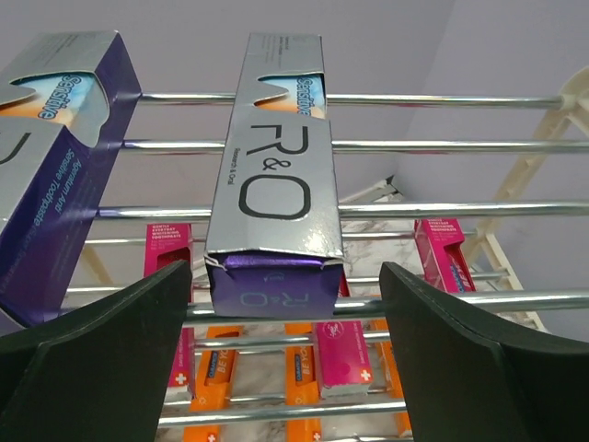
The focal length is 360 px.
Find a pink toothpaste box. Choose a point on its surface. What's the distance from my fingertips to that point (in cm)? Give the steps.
Where the fingertips would meet: pixel (281, 271), depth ≈ 14.9 cm
Pink toothpaste box: pixel (342, 363), depth ≈ 26.2 cm
Ahead = object depth - fingertip depth = 26.2 - 14.9 = 11.3 cm
Right of the fingertips ≈ 4.0 cm
Down from the fingertips ≈ 8.2 cm
Distance = sqrt(ahead^2 + right^2 + down^2) = sqrt(11.3^2 + 4.0^2 + 8.2^2) = 14.5 cm
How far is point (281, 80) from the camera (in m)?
0.194
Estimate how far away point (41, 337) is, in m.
0.074
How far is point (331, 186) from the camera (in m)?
0.138
